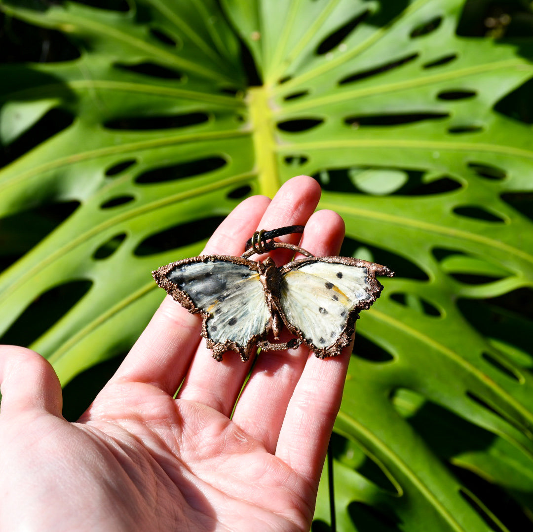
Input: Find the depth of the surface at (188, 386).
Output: 24.7 cm
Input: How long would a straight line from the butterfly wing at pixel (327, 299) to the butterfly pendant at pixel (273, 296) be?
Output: 1.8 cm
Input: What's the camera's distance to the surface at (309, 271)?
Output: 24.8 cm
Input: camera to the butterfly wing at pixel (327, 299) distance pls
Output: 24.6 cm
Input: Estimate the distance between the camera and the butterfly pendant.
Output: 24.5 cm
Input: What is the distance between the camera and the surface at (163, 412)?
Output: 23.0 cm
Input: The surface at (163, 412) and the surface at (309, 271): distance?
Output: 6.6 cm
